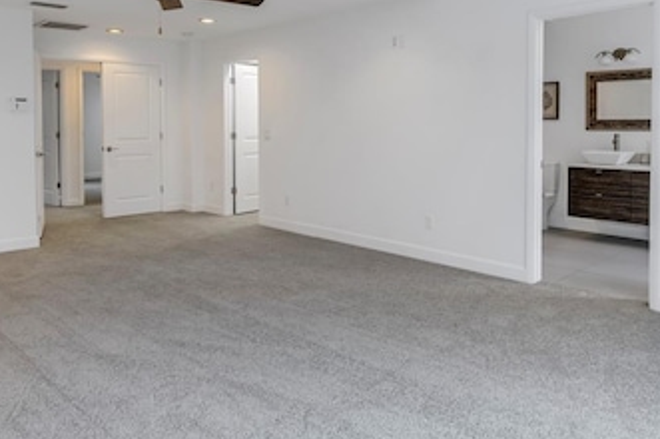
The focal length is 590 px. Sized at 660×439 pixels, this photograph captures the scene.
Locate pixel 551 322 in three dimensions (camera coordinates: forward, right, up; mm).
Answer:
(3796, 1430, -648)

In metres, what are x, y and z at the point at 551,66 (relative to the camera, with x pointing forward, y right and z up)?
(6.82, 2.66, 1.84)

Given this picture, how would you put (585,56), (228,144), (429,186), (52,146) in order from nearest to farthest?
1. (429,186)
2. (585,56)
3. (228,144)
4. (52,146)

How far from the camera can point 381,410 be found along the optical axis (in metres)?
2.71

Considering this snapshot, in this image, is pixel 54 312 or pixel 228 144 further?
pixel 228 144

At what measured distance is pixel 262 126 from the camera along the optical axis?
7265 millimetres

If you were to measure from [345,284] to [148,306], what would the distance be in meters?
1.48

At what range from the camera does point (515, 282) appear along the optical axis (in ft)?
15.4

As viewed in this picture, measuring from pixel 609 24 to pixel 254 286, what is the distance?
479 cm

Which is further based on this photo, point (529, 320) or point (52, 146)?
point (52, 146)

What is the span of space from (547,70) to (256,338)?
203 inches

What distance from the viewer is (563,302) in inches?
165

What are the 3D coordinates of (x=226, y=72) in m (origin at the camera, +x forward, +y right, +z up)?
(7.87, -1.38, 1.99)

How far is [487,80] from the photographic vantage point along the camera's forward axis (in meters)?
4.77

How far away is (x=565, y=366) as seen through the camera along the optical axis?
10.3ft

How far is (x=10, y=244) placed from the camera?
242 inches

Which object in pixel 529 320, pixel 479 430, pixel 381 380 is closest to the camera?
pixel 479 430

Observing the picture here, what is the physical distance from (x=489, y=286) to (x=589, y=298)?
0.73 m

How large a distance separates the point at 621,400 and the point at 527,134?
92.8 inches

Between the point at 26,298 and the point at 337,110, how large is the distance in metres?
3.35

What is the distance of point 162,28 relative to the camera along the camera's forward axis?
715cm

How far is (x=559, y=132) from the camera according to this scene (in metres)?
6.86

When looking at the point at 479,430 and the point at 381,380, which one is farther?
the point at 381,380
